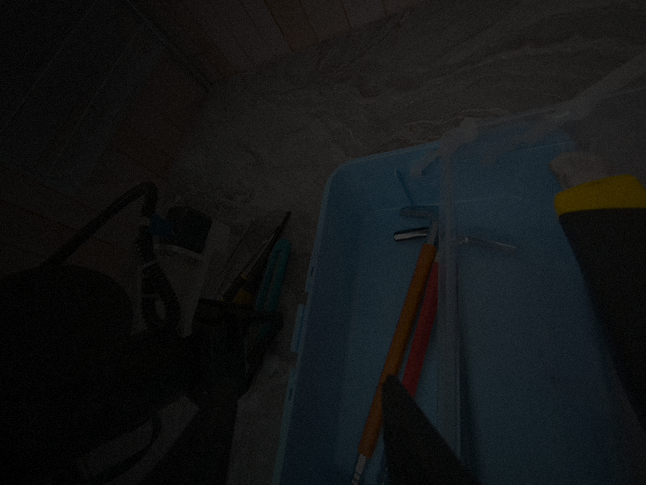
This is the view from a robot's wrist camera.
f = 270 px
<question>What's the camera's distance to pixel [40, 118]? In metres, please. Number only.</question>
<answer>0.433</answer>
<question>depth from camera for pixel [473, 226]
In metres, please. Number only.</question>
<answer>0.233</answer>
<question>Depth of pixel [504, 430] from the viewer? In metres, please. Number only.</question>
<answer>0.180</answer>
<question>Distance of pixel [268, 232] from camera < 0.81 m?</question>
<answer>yep</answer>
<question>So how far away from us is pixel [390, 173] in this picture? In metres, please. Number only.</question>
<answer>0.230</answer>
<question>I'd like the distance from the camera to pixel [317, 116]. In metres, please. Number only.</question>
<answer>0.396</answer>
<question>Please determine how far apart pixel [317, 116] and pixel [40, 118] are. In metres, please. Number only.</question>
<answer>0.488</answer>
